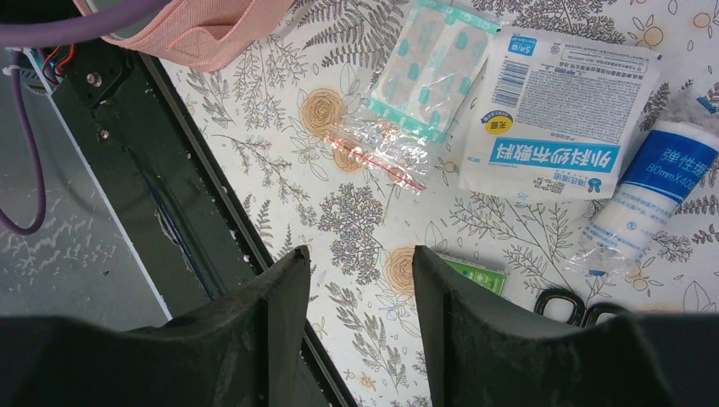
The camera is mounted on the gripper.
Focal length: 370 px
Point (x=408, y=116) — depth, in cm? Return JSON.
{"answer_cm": 27.4}

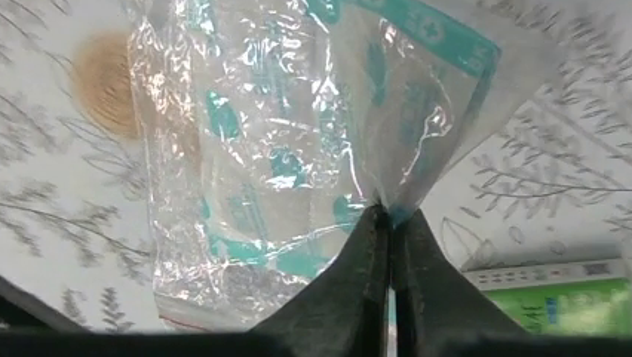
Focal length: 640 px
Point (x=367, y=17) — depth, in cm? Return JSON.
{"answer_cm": 12.5}

